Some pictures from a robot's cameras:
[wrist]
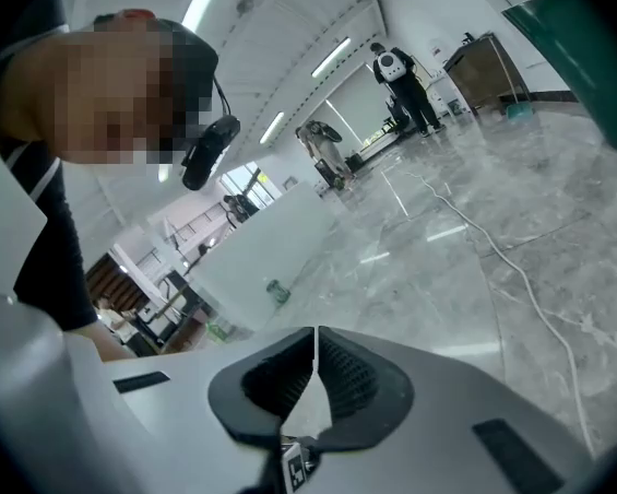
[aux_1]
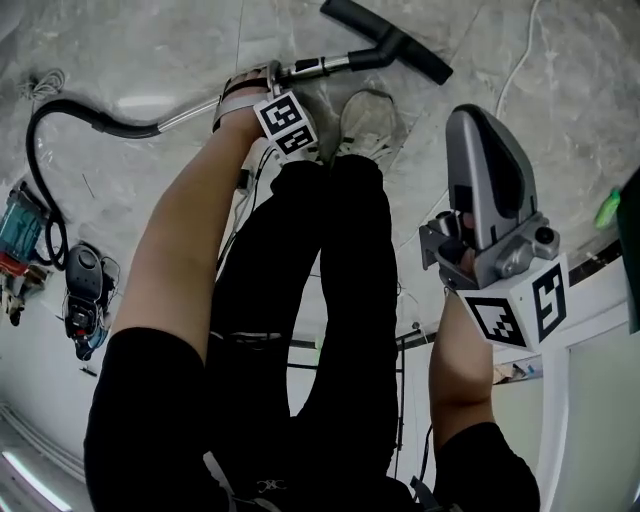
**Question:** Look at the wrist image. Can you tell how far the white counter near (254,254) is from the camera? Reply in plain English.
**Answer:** The range from the camera to the white counter near (254,254) is 111.0 centimetres.

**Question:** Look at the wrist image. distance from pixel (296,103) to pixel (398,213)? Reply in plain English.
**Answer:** The estimated distance from pixel (398,213) to pixel (296,103) is 536.3 centimetres.

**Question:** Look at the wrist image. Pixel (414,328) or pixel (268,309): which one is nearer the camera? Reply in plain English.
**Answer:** Pixel (414,328) and pixel (268,309) differ in depth, and the closer of them is pixel (414,328).

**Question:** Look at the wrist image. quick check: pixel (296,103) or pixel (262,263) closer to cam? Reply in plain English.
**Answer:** Comparing pixel (296,103) with pixel (262,263), the nearer to the camera is pixel (262,263).

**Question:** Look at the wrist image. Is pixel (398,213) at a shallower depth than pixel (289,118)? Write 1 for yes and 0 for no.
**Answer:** 1

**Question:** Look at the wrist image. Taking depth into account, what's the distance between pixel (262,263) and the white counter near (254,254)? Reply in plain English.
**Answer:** The distance from pixel (262,263) to the white counter near (254,254) is 8.6 centimetres.

